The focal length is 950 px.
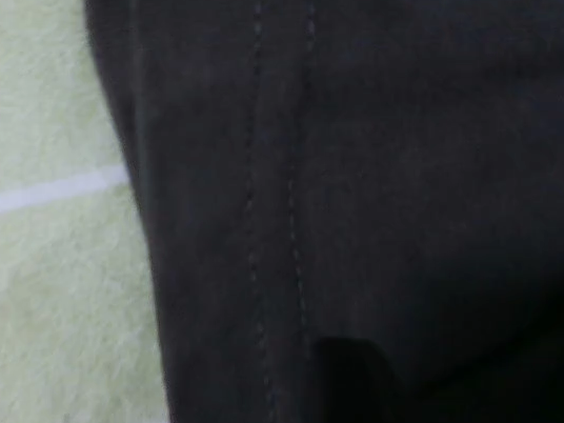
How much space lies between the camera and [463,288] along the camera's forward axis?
0.14 metres

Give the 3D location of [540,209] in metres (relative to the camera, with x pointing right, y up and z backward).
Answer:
(0.035, 0.000, -0.137)

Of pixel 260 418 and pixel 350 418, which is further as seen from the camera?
pixel 260 418

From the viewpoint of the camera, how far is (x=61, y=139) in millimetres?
134

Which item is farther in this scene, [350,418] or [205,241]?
[205,241]

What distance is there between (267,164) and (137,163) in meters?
0.02

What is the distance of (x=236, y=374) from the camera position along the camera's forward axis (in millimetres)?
138

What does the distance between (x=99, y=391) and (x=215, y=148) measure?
41mm

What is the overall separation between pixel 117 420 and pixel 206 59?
0.06 metres

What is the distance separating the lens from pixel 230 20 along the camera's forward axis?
130 mm

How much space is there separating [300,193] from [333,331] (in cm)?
2.1

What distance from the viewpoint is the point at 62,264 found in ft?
0.45

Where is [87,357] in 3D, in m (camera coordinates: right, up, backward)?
(-0.029, -0.022, -0.139)

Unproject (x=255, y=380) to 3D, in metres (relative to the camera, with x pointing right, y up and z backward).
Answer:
(-0.004, -0.024, -0.139)

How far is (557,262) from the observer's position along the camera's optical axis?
0.14 meters

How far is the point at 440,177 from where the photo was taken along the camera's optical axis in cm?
13.6

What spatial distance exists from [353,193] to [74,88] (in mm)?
42

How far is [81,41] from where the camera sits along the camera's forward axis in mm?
132

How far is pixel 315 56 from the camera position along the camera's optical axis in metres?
0.13

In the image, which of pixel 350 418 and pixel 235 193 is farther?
pixel 235 193
